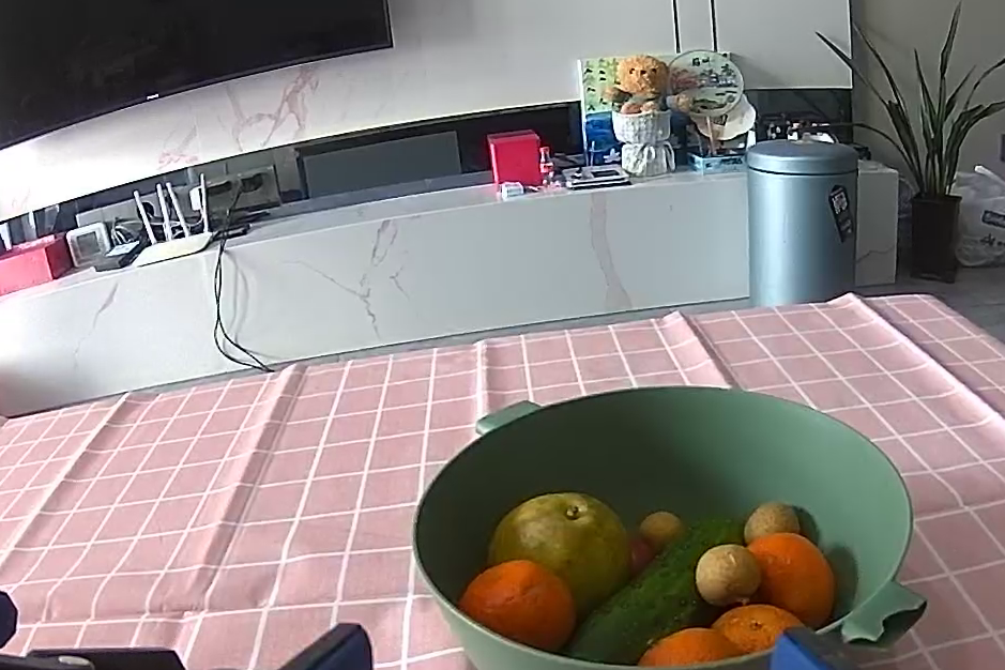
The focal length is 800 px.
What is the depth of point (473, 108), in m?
1.862
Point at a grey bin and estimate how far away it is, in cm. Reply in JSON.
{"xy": [803, 187], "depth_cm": 155.8}
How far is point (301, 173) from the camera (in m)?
1.897
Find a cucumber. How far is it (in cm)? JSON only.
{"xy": [660, 603], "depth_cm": 31.7}
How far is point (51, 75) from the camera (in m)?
1.526
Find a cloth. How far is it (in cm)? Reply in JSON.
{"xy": [226, 520], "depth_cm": 47.3}
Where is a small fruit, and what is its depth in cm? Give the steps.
Location: (523, 603)
Endpoints: (479, 575), (572, 632)
Apparent span = √((572 - 479)² + (632 - 575)²) = 109 px
Physical span ≈ 4.0 cm
Depth = focal length × physical span / apparent span = 800 × 4.0 / 109 = 29.4 cm
